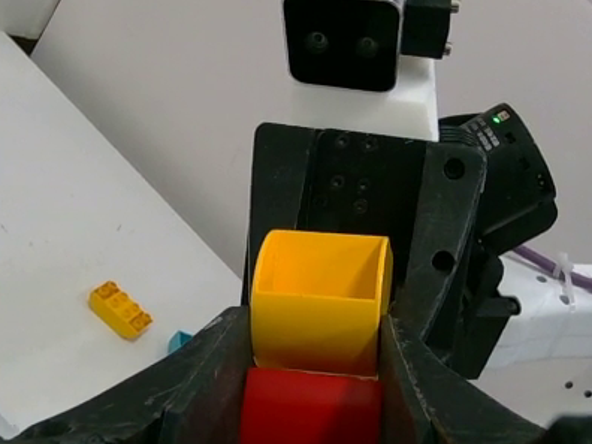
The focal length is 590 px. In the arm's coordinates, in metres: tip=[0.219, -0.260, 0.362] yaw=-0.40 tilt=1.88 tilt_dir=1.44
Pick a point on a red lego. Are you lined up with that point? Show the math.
Red lego: pixel (310, 437)
Going straight down, the gripper lands: below the picture
Error right in the picture ≈ 0.008 m
Error up in the picture ≈ -0.027 m (as if seen from straight overhead; perspective puts the point's pixel above the landing spot)
Picture right, in the arm's axes = (cos(yaw), sin(yaw)) = (cos(-0.40), sin(-0.40)) = (0.921, -0.389)
Picture up, in the arm's axes = (-sin(yaw), cos(yaw)) = (0.389, 0.921)
Move = error right · picture right + error up · picture up = 0.008 · (0.921, -0.389) + (-0.027) · (0.389, 0.921) = (-0.003, -0.028) m
New position = tip + move = (0.219, -0.260) + (-0.003, -0.028) = (0.216, -0.288) m
Distance to move = √((-0.003)² + (-0.028)²) = 0.028 m
Lined up (within 0.02 m)? 0.028 ≥ 0.02, so no
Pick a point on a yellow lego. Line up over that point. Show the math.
Yellow lego: pixel (319, 299)
Going straight down, the gripper lands: below the picture
Error right in the picture ≈ -0.007 m
Error up in the picture ≈ -0.007 m (as if seen from straight overhead; perspective puts the point's pixel above the landing spot)
Picture right, in the arm's axes = (cos(yaw), sin(yaw)) = (cos(-0.40), sin(-0.40)) = (0.921, -0.389)
Picture up, in the arm's axes = (-sin(yaw), cos(yaw)) = (0.389, 0.921)
Move = error right · picture right + error up · picture up = -0.007 · (0.921, -0.389) + (-0.007) · (0.389, 0.921) = (-0.009, -0.004) m
New position = tip + move = (0.219, -0.260) + (-0.009, -0.004) = (0.210, -0.264) m
Distance to move = √((-0.009)² + (-0.004)²) = 0.010 m
Lined up to begin with (within 0.02 m)? 0.010 < 0.02, so yes
